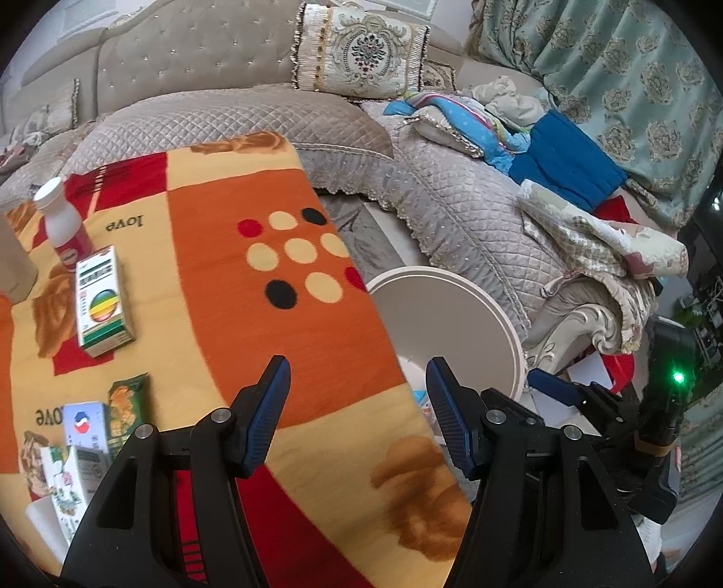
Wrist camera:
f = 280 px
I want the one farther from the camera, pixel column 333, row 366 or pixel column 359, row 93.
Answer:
pixel column 359, row 93
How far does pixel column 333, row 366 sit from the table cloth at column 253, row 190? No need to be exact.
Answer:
254 mm
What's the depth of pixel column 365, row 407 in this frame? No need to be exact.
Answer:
204 mm
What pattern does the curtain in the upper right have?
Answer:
The greenish curtain has a repeating pattern of beige flowers.
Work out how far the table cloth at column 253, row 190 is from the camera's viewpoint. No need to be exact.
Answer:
331 mm
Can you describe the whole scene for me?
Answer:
A robot gripper's dark fingers reach over a table with a bright orange, yellow and red cover, where a bottle and several small boxes sit on the left. A round, pale tub is on the floor beyond the table's edge. Behind it is padded beige seating with quilted covers, a decorative cushion and a pile of fabrics, next to a patterned curtain.
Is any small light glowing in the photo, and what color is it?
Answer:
Yes, a small bright green light is glowing on the dark device at the right.
